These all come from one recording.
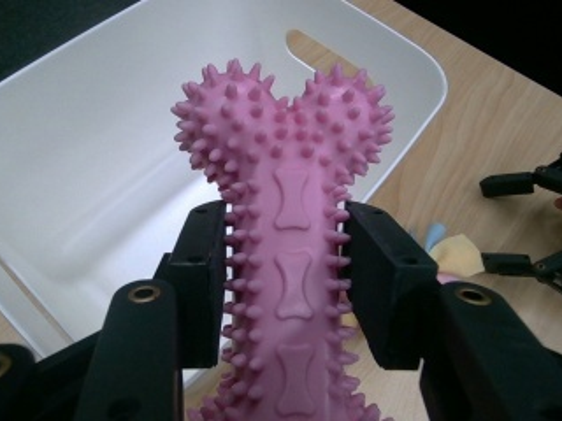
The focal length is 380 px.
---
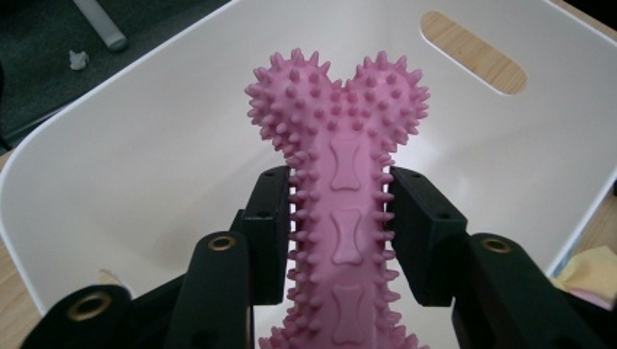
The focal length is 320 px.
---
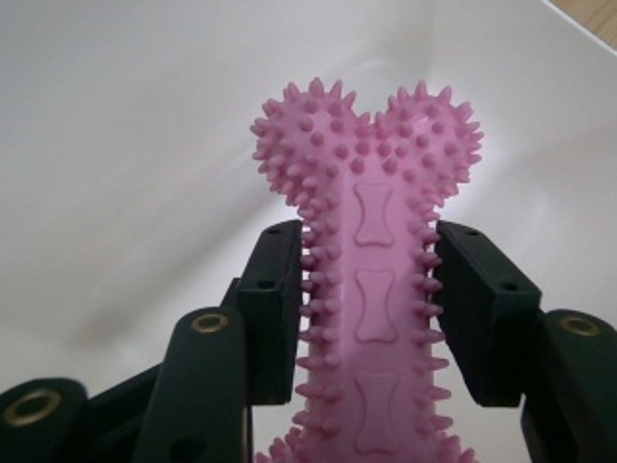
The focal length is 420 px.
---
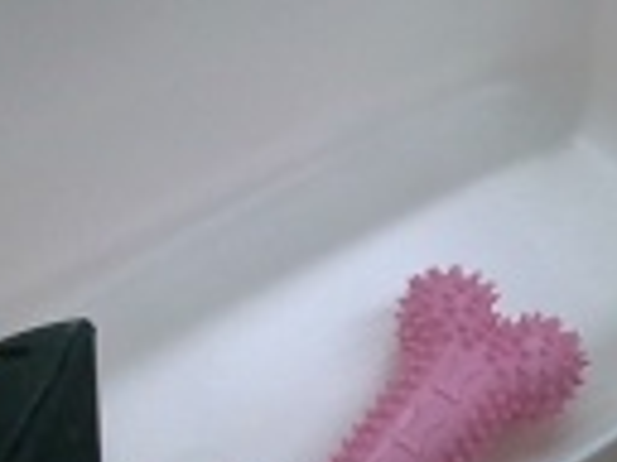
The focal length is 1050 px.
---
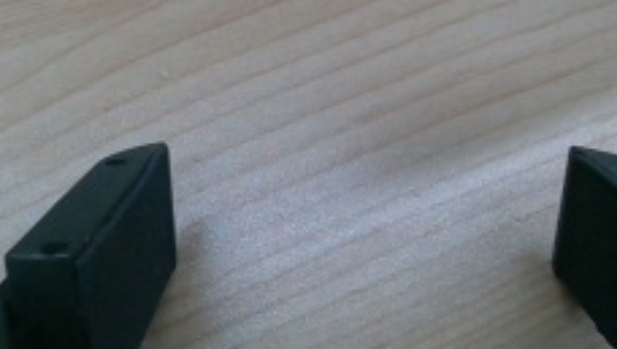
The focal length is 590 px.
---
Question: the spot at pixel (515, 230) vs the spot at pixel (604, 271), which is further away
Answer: the spot at pixel (515, 230)

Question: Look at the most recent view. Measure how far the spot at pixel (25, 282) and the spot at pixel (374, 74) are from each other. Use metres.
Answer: 0.084 m

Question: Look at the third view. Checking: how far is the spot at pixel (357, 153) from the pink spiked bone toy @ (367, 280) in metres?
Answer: 0.029 m

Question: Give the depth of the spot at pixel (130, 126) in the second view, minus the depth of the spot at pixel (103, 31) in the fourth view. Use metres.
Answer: -0.119 m

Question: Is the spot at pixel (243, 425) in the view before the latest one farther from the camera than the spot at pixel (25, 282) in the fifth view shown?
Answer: yes

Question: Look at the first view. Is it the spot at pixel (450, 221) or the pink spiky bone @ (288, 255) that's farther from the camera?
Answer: the spot at pixel (450, 221)

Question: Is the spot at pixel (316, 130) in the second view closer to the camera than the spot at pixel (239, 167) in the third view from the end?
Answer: yes

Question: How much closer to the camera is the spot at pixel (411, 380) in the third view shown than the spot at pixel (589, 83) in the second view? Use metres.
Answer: 0.092 m

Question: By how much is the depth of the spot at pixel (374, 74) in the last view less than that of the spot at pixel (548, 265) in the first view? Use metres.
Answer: 0.174 m

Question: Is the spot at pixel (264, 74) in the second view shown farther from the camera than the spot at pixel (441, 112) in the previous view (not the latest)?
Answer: no

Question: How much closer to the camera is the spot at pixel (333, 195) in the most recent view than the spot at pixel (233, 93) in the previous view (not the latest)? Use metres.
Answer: 0.218 m

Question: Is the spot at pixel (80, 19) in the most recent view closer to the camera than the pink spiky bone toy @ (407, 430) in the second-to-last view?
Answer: yes

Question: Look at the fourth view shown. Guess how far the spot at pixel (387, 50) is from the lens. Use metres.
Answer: 0.364 m

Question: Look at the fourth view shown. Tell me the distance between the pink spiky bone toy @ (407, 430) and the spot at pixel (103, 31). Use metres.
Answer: 0.134 m

